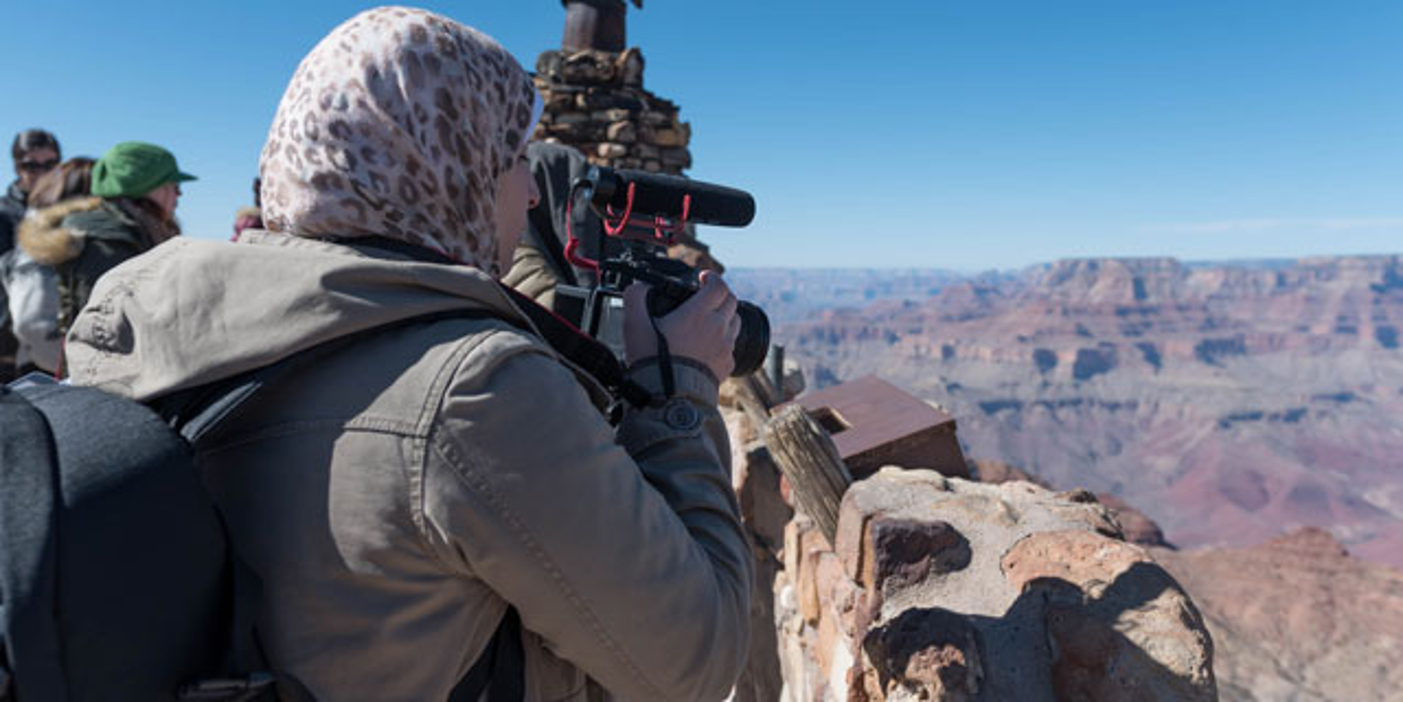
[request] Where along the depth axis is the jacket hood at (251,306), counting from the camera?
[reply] 672 mm or so.
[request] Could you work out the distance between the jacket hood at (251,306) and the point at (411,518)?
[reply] It's about 199 mm.
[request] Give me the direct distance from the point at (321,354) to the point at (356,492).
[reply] Just about 107 mm.
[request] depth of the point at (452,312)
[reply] The depth is 695 mm.
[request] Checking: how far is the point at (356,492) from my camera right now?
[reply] Looks like 667 mm.
